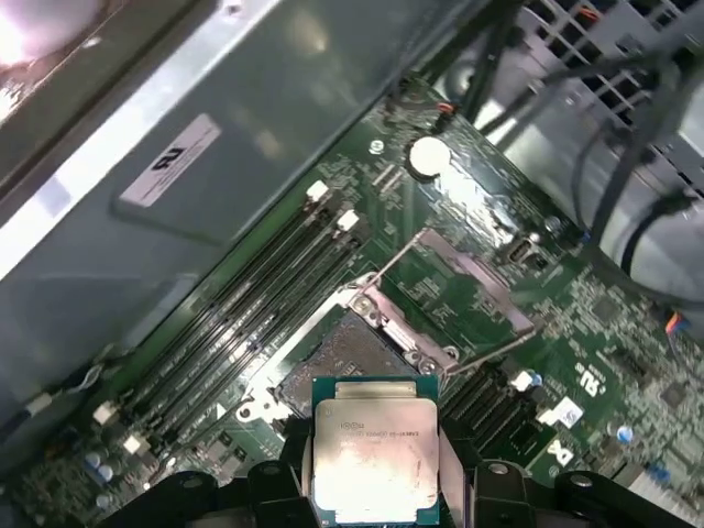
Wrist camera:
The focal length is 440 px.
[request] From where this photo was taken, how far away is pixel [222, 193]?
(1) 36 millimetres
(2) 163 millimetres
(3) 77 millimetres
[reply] (2) 163 millimetres
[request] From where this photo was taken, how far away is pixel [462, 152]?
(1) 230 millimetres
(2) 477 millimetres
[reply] (1) 230 millimetres
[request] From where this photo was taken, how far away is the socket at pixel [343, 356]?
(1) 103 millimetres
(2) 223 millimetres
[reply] (2) 223 millimetres
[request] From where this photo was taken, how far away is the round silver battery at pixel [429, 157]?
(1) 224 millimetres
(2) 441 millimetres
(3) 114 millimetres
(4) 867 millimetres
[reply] (1) 224 millimetres
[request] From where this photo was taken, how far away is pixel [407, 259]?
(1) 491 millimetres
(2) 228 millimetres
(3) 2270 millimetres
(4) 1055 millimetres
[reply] (2) 228 millimetres
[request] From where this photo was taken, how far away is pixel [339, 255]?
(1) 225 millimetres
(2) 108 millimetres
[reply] (1) 225 millimetres
